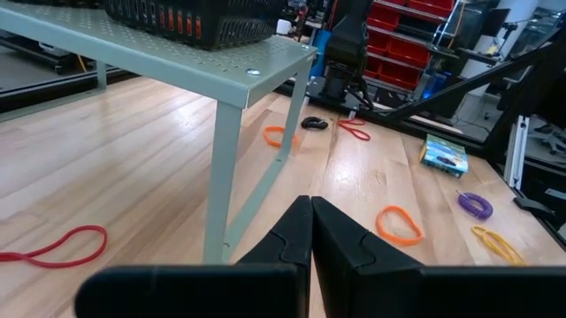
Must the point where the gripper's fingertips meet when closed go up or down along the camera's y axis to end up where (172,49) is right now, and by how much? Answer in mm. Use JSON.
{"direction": "up", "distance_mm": 92}

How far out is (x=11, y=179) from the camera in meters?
0.26

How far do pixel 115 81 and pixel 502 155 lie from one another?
78.0 centimetres

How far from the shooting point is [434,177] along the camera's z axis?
47.8 cm

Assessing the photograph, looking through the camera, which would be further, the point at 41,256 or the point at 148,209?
the point at 148,209

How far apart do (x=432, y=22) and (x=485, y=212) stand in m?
4.16

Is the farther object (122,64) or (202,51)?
(202,51)

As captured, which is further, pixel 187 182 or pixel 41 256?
pixel 187 182

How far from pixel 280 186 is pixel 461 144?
47.9 cm

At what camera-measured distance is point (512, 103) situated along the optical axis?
567 millimetres

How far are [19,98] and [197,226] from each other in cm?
30.4

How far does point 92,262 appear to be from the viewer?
0.21 meters

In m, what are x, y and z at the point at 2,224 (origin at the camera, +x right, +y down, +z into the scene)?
(-0.220, 0.049, 0.220)

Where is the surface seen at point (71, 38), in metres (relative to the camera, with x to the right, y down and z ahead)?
(-0.123, -0.071, 0.162)

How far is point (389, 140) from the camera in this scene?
1.909ft

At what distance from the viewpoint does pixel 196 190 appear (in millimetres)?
311

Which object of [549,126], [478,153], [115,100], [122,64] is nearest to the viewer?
[122,64]

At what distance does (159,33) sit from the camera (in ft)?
0.68

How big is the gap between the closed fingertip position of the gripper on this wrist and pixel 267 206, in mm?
210

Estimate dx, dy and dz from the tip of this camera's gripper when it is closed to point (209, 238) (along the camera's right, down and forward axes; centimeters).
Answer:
(-6.4, 3.5, 9.3)

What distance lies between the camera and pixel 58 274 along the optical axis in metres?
0.20

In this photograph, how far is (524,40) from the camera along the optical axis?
333.9 cm

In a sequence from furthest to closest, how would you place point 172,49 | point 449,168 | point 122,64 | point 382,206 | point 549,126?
1. point 549,126
2. point 449,168
3. point 382,206
4. point 172,49
5. point 122,64

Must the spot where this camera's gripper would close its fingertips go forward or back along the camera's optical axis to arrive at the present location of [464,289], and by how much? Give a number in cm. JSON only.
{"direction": "back", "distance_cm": 7.4}

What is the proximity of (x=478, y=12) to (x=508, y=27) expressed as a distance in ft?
1.22

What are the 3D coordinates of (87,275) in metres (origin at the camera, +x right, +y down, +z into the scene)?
(-0.142, 0.081, 0.203)

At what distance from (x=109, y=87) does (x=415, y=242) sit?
518mm
